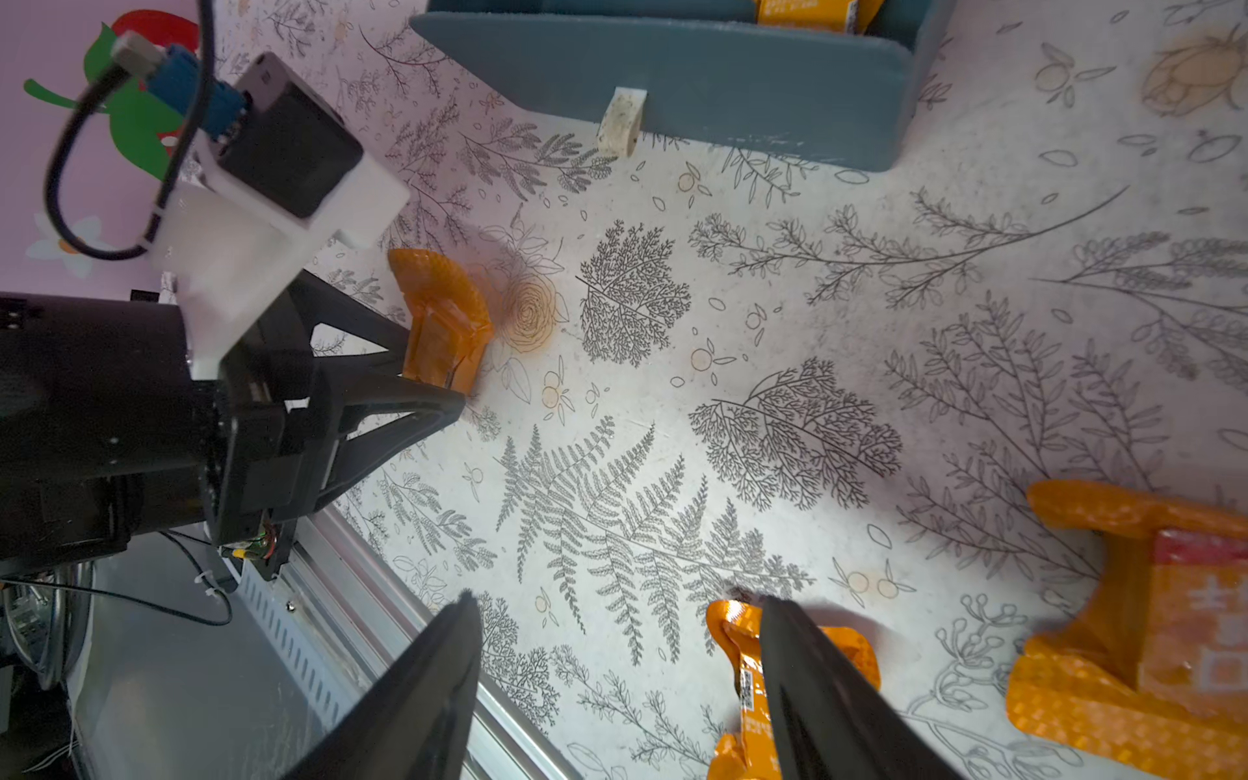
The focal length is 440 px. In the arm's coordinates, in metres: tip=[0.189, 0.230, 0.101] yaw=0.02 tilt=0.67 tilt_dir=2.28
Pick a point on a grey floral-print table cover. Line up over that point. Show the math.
Grey floral-print table cover: at (799, 359)
Going straight down, the gripper lands at: (724, 522)
Offset right in the image ≈ 0.030 m
Offset up in the image ≈ 0.061 m
Image right, in the arm's axes = (cos(yaw), sin(yaw)) = (cos(0.02), sin(0.02)) = (1.000, 0.020)
Image up, in the arm's axes = (-sin(yaw), cos(yaw)) = (-0.020, 1.000)
Move = offset right × image right + offset up × image up = 0.030 × (1.000, 0.020) + 0.061 × (-0.020, 1.000) = (0.029, 0.062) m
Target = tip + move = (0.189, 0.230) + (0.029, 0.062) = (0.218, 0.292) m
Length of the move = √(0.029² + 0.062²) = 0.068 m
Lined up to begin with (within 0.02 m)? 0.068 ≥ 0.02, so no
